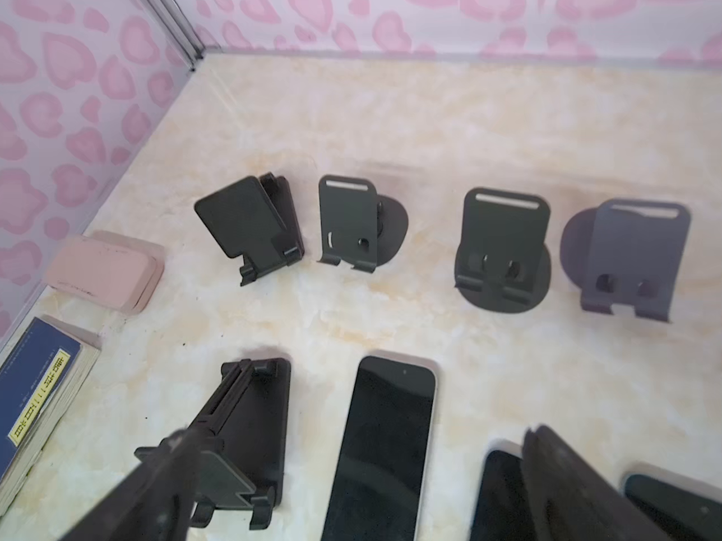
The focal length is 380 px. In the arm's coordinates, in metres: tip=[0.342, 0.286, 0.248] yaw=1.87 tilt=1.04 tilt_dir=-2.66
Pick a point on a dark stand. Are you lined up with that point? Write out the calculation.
Dark stand: pixel (248, 213)
Spot straight below the gripper: (446, 467)
Gap right in the picture ≈ -0.158 m
Gap up in the picture ≈ 0.201 m
Picture right, in the arm's axes = (cos(yaw), sin(yaw)) = (cos(1.87), sin(1.87)) = (-0.295, 0.956)
Picture up, in the arm's axes = (-sin(yaw), cos(yaw)) = (-0.956, -0.295)
Move = gap right × picture right + gap up × picture up = -0.158 × (-0.295, 0.956) + 0.201 × (-0.956, -0.295) = (-0.146, -0.210) m
Target = tip + move = (0.342, 0.286) + (-0.146, -0.210) = (0.196, 0.076) m
Distance to move = √((-0.146)² + (-0.210)²) = 0.256 m
Lined up (within 0.02 m)? 0.256 ≥ 0.02, so no
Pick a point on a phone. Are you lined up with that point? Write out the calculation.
Phone: pixel (371, 519)
Spot straight below the gripper: (446, 467)
Gap right in the picture ≈ -0.061 m
Gap up in the picture ≈ -0.030 m
Picture right, in the arm's axes = (cos(yaw), sin(yaw)) = (cos(1.87), sin(1.87)) = (-0.295, 0.956)
Picture up, in the arm's axes = (-sin(yaw), cos(yaw)) = (-0.956, -0.295)
Move = gap right × picture right + gap up × picture up = -0.061 × (-0.295, 0.956) + (-0.030) × (-0.956, -0.295) = (0.047, -0.049) m
Target = tip + move = (0.342, 0.286) + (0.047, -0.049) = (0.389, 0.237) m
Distance to move = √(0.047² + (-0.049)²) = 0.068 m
Lined up (within 0.02 m)? 0.068 ≥ 0.02, so no
